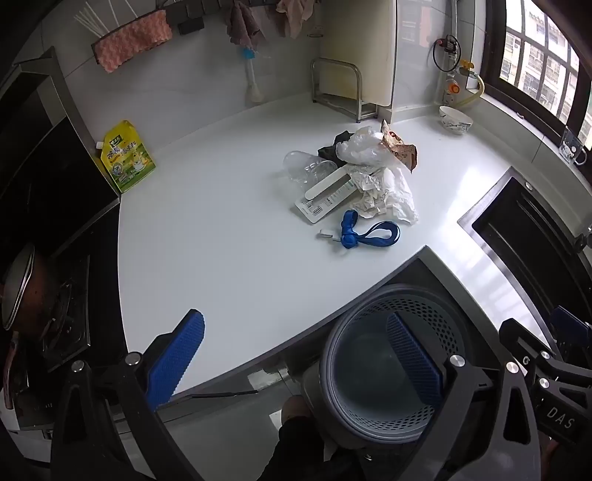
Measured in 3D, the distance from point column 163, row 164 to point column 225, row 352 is 52.9 cm.
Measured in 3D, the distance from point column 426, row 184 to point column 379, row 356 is 40.8 cm.
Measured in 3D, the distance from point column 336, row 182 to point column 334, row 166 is 5.2 cm.
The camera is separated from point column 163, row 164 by 51.9 cm.
